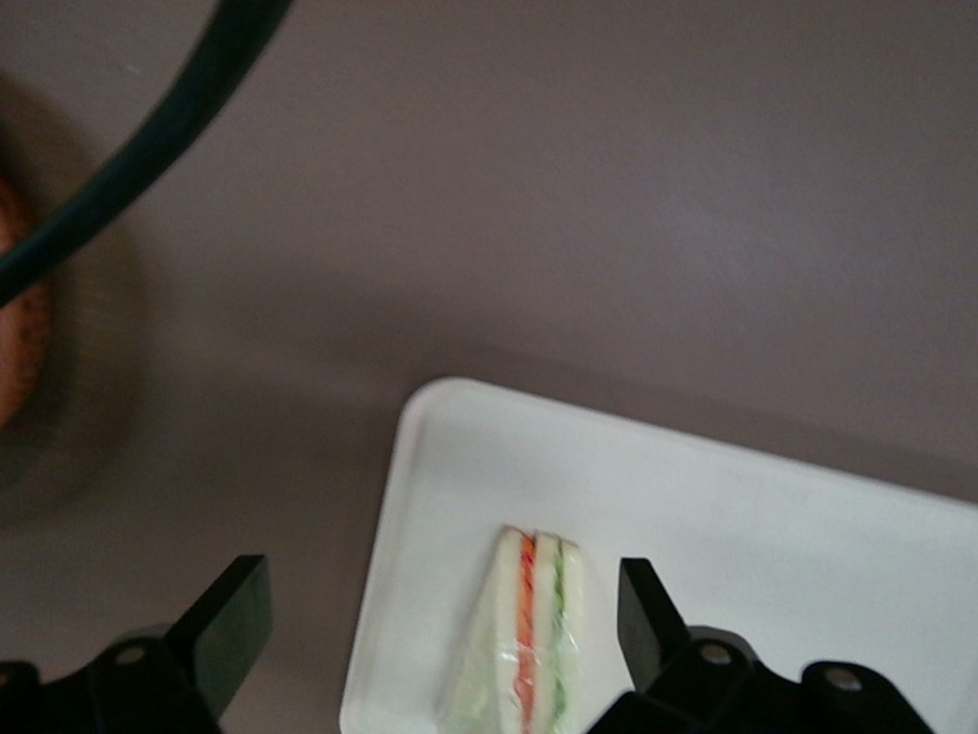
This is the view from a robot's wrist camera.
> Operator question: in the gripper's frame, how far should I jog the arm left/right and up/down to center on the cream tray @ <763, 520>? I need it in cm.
right: 16.7, then down: 5.9
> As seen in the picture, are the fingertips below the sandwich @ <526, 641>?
No
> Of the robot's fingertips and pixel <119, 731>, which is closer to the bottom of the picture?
Pixel <119, 731>
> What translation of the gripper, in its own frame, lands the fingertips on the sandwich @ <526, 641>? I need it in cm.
right: 3.1, then down: 11.5, then forward: 13.7
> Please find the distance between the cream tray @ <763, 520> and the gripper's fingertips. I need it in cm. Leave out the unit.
24.2
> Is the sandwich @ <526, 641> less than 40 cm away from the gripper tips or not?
Yes
